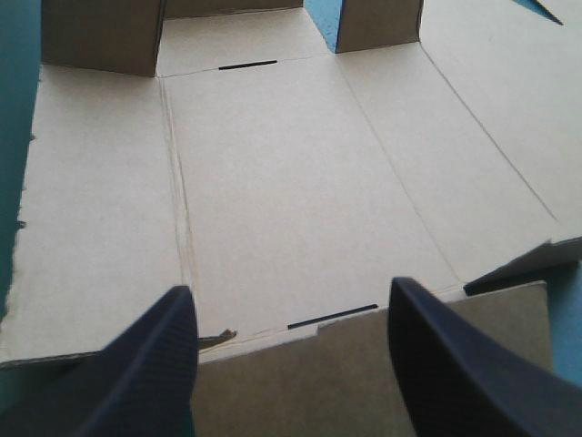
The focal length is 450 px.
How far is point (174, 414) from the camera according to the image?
9.8 cm

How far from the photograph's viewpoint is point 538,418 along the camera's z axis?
60 millimetres

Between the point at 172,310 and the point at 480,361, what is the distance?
0.204 feet

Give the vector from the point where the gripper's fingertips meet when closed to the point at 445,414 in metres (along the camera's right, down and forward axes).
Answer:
(0.027, 0.009, -0.037)

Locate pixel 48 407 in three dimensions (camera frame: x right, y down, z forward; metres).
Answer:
(-0.035, 0.031, 0.067)

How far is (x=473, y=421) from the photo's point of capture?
2.78 inches

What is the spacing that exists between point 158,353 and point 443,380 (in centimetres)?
5.4

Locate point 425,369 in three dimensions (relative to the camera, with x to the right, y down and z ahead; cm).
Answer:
(2.8, 3.6, 9.3)

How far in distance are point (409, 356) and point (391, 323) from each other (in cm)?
1.3

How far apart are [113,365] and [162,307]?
0.074 feet

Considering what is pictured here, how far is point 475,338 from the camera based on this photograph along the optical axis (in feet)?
0.281

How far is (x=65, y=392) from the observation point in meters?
0.071

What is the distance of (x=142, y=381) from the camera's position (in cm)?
8.0

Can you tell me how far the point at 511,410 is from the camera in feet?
0.204

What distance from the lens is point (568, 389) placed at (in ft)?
0.224

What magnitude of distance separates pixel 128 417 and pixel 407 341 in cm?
6.1

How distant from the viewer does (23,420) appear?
0.063 m

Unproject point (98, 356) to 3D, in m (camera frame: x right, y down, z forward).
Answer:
(-0.035, 0.029, 0.083)
